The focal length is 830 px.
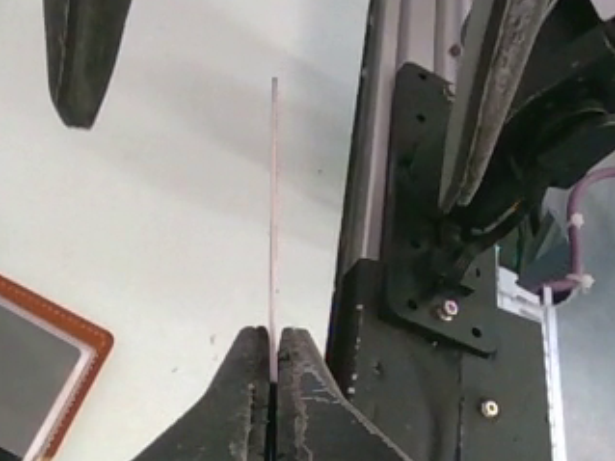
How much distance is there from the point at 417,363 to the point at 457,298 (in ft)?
0.158

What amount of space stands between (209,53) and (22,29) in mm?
104

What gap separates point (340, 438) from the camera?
9.2 cm

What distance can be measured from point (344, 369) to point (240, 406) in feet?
0.974

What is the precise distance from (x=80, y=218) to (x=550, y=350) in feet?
0.880

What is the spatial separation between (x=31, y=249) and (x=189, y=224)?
0.078 metres

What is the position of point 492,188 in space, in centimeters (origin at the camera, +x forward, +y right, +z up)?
(43.3, 9.5, 2.2)

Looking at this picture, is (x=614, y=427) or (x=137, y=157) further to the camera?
(x=614, y=427)

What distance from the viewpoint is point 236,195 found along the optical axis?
41.8 cm

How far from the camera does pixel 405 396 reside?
1.306 ft

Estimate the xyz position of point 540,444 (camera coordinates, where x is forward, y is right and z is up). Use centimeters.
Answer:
(42.3, 11.8, -10.9)

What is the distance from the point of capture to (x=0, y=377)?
29.9 centimetres

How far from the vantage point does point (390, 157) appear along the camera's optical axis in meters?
0.484

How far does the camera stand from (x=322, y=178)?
457 mm

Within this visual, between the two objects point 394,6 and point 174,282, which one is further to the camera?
point 394,6

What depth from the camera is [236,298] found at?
0.384 metres

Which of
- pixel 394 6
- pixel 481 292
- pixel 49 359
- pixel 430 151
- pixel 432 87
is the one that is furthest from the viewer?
pixel 394 6

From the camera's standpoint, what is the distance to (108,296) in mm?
351

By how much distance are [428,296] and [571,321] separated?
11.2 centimetres

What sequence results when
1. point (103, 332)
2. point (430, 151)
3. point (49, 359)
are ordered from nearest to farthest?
point (49, 359) < point (103, 332) < point (430, 151)

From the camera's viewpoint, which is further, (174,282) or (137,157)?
(137,157)

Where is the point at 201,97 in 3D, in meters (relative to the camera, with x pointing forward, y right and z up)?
(0.445, -0.057, 0.071)

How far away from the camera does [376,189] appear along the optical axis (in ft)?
1.523
